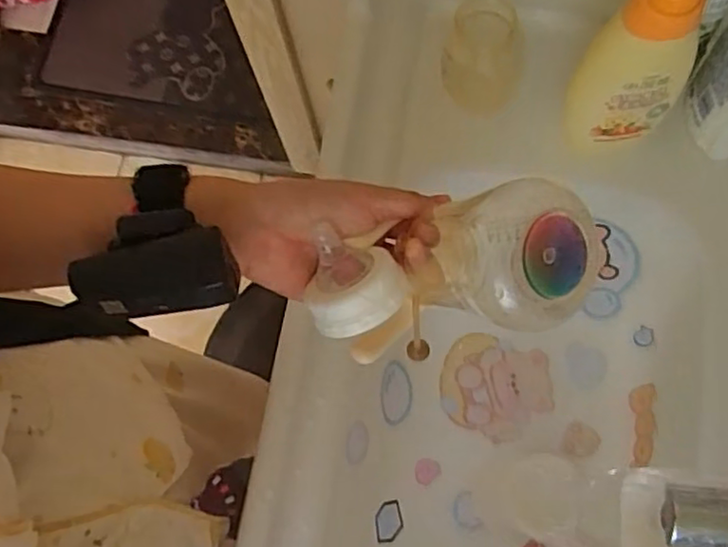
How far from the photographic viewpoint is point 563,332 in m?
0.623

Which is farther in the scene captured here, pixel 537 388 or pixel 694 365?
pixel 537 388

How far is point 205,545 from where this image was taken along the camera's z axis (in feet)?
1.392

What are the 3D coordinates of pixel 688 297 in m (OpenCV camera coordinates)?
(0.309, 0.024, 0.570)

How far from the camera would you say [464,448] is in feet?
1.999

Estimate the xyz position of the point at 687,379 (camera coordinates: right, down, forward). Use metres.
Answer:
(0.312, 0.102, 0.569)

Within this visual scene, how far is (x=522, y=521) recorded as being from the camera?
39.6 centimetres

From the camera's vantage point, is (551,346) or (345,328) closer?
(345,328)

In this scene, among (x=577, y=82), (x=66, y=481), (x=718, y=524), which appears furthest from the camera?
(x=577, y=82)

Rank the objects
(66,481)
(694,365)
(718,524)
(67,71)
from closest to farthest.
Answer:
(718,524) < (66,481) < (694,365) < (67,71)

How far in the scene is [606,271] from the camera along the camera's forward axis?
0.596 meters

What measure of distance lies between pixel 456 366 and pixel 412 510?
5.70 inches

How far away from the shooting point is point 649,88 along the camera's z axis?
18.54 inches

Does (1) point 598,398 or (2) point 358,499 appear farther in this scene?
(1) point 598,398

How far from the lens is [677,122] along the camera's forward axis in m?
0.546

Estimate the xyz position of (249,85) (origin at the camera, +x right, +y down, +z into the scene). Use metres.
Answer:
(-0.232, -0.390, 1.441)

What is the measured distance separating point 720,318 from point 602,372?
12.2 centimetres

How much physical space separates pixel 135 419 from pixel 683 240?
483 mm

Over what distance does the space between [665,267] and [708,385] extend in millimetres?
118

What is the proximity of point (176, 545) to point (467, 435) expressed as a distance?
31.0 cm

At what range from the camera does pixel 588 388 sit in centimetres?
61.0

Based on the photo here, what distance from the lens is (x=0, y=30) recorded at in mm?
1541

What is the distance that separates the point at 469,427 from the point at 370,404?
122mm
